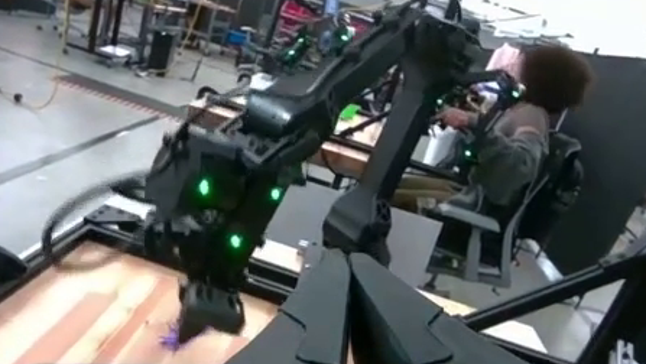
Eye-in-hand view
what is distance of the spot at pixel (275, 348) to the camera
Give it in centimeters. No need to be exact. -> I'd estimate 6 cm.
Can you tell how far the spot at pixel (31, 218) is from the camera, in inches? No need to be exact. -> Depth: 87 in.
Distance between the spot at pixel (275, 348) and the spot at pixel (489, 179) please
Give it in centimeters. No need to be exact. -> Close to 174 cm.
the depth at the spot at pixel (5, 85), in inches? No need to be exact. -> The spot at pixel (5, 85) sits about 149 in away.
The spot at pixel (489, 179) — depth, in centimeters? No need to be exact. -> Its depth is about 170 cm.
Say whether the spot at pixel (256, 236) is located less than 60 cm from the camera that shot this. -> Yes.
